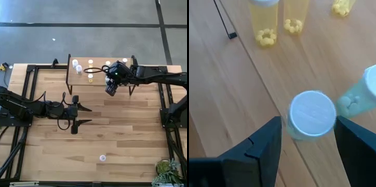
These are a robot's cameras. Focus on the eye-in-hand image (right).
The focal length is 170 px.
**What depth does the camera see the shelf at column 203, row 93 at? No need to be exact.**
approximately 31 centimetres

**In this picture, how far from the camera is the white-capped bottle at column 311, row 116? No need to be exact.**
approximately 9 centimetres

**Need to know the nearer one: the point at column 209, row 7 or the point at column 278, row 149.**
the point at column 278, row 149

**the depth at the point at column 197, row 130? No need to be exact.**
approximately 29 centimetres

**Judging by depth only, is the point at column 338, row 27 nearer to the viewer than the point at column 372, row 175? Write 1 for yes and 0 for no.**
0

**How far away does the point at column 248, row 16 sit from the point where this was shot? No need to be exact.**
approximately 19 centimetres

